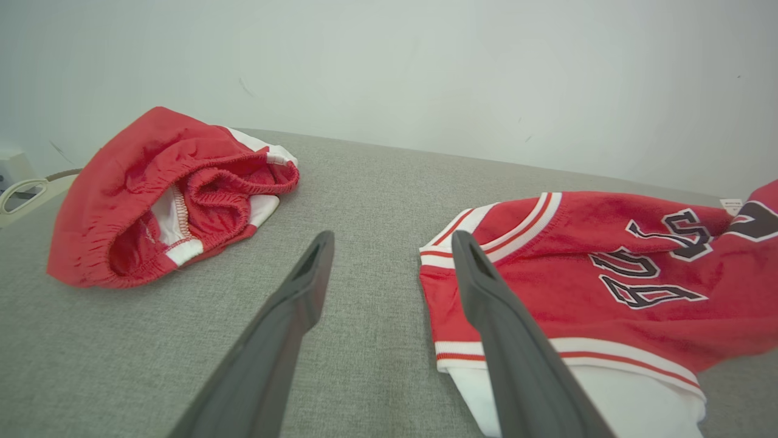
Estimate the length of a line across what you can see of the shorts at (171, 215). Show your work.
True span ≈ 10.6 cm
Opposite edges: (100, 149), (214, 255)
Span in the image = √((214 − 100)² + (255 − 149)²) = 156 px
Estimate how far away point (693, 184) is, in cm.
62.2
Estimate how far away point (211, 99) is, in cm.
53.9
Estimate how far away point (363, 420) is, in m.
0.136
